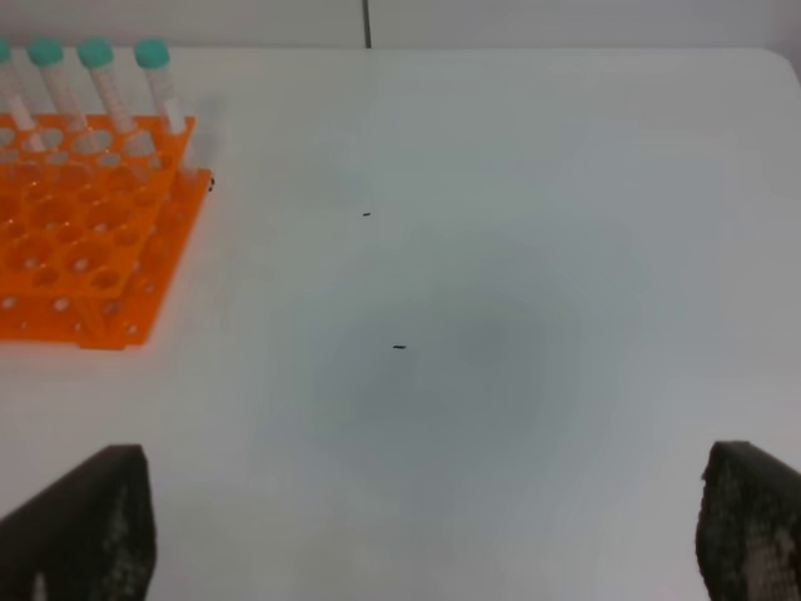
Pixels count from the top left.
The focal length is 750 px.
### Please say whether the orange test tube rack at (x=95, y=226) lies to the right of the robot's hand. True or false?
false

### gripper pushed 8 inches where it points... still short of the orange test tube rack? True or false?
true

